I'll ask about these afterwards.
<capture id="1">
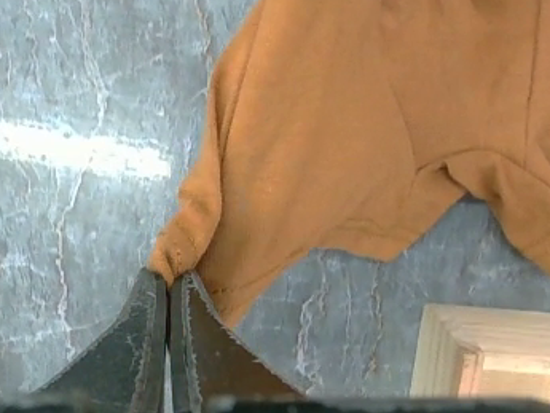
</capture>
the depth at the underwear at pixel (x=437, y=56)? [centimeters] About 24.6 centimeters.
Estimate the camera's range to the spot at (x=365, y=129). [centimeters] Roughly 22.5 centimeters from the viewpoint.
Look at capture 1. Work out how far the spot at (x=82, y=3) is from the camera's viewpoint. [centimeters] 24.2 centimeters from the camera.
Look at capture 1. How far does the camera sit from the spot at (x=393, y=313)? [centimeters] Depth: 28.0 centimeters.
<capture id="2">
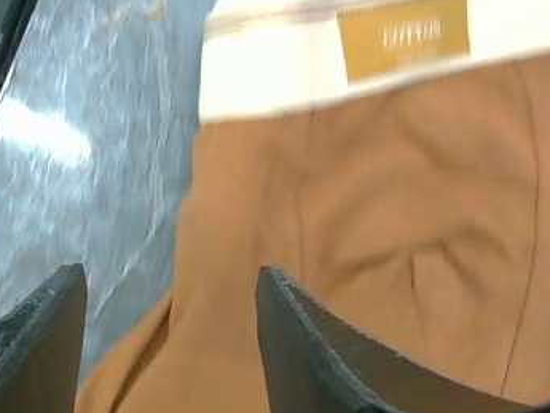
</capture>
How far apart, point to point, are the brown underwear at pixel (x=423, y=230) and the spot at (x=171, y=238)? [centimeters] I'd say 9.8 centimeters.
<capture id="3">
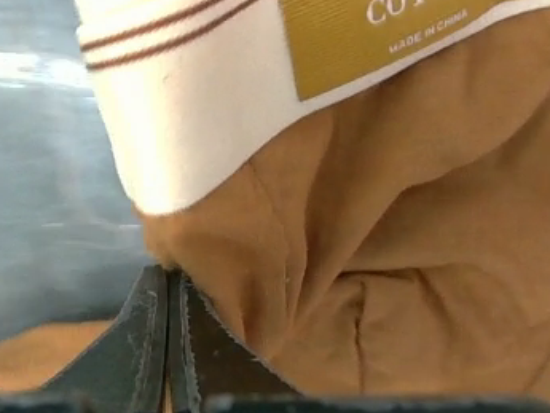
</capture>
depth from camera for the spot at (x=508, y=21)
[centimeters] I'd say 14.1 centimeters.
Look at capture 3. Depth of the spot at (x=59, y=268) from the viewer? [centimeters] 17.2 centimeters, roughly.
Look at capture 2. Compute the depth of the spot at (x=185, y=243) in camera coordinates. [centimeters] Depth: 22.4 centimeters.
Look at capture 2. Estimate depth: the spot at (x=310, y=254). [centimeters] The spot at (x=310, y=254) sits about 24.2 centimeters away.
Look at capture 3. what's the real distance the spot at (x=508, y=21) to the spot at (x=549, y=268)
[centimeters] The distance is about 6.0 centimeters.
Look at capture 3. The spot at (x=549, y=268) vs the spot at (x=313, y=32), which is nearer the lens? The nearer one is the spot at (x=313, y=32).
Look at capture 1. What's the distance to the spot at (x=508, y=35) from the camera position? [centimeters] About 25.1 centimeters.
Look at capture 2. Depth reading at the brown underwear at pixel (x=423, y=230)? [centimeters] 25.4 centimeters, roughly.
